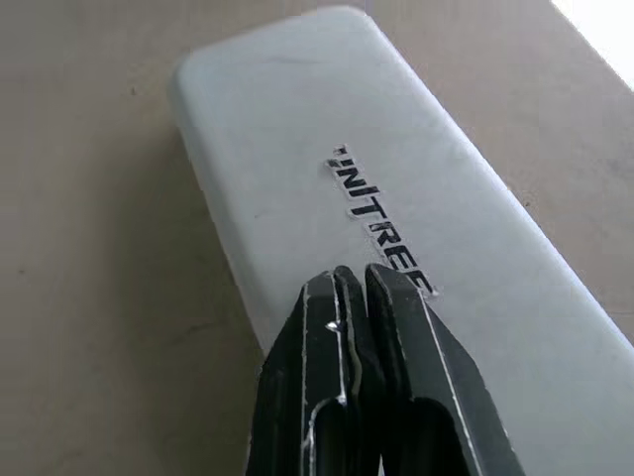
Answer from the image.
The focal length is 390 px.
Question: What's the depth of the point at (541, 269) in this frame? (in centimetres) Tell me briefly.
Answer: The point at (541, 269) appears at a camera distance of 9.9 cm.

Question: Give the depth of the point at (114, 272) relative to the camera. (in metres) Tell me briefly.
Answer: The depth of the point at (114, 272) is 0.137 m.

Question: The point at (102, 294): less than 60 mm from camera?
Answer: no

